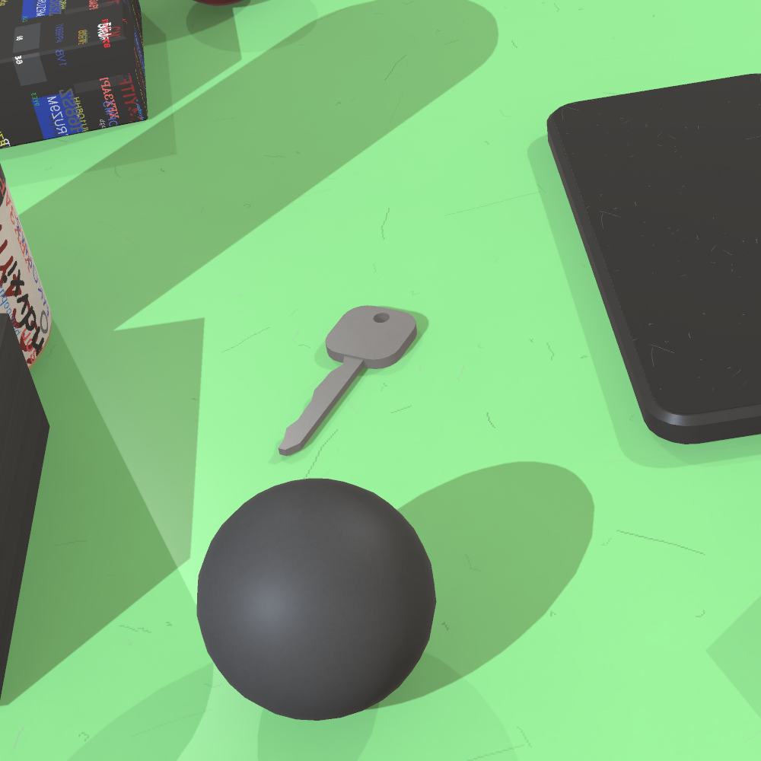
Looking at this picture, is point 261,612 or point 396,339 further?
point 396,339

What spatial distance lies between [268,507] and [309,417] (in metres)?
0.081

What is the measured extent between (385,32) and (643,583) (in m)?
0.258

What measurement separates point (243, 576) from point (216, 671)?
43 millimetres

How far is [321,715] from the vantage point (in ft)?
0.835

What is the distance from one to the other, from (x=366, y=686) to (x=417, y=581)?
0.020m

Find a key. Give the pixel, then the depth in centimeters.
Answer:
[357, 351], 34.9 centimeters

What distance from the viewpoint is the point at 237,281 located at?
1.260 feet

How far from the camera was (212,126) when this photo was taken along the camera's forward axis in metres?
0.451

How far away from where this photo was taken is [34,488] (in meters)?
0.326

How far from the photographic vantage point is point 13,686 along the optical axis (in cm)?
28.6

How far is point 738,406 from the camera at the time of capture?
1.012 feet

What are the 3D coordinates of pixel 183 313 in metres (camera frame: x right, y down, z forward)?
(-0.050, -0.017, 0.376)

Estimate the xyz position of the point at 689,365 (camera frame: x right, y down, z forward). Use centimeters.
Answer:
(6.7, -0.3, 32.1)

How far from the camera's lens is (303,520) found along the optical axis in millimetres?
249

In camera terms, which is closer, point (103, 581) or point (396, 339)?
point (103, 581)

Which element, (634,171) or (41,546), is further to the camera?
(634,171)

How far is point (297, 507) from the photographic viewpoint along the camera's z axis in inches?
9.92
